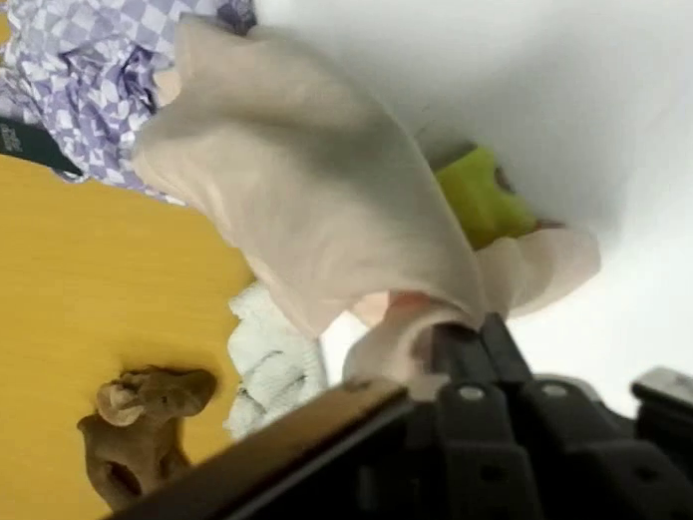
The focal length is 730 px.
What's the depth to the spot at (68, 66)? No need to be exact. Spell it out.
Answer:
Fifty-five centimetres.
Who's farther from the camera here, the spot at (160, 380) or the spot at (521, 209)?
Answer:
The spot at (160, 380).
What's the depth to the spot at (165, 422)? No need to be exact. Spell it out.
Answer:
Seventy-three centimetres.
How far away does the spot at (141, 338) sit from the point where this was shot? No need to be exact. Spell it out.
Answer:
Seventy-three centimetres.
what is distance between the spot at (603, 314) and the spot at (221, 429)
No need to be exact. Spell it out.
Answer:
Forty-seven centimetres.
